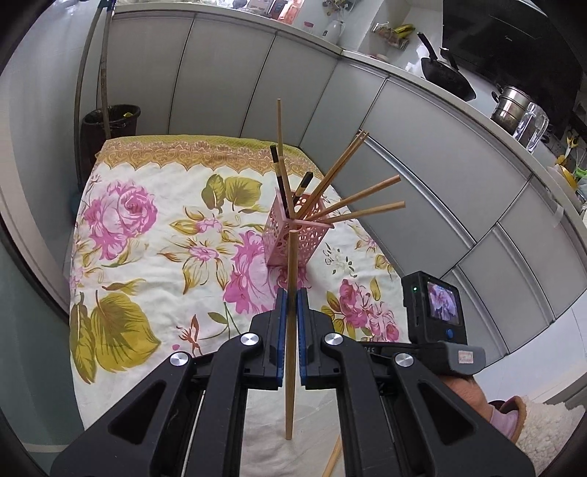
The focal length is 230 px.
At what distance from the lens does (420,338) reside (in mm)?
164

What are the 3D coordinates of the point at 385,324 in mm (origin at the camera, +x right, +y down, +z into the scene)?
(159, 147, 352)

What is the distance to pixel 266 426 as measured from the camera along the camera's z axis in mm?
188

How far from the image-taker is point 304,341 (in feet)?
0.27

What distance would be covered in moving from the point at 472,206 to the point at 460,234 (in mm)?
111

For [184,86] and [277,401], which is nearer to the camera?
[277,401]

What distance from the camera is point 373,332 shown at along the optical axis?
0.33 m

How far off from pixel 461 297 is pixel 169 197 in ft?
3.06

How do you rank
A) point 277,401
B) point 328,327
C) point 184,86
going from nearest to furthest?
point 328,327 < point 277,401 < point 184,86

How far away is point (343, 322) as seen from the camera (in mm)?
331

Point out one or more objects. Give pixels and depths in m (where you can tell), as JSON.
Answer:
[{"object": "pink holder", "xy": [309, 240], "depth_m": 0.329}, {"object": "wooden chopstick", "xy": [291, 330]}]

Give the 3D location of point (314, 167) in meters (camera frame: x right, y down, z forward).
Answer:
(0.065, -0.221, 0.665)

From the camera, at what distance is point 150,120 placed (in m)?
0.82

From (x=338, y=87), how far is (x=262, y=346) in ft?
4.29

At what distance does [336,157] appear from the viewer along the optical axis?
1121 mm

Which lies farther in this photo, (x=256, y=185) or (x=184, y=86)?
(x=184, y=86)

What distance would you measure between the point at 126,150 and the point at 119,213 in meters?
0.22

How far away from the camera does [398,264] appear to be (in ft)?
2.91
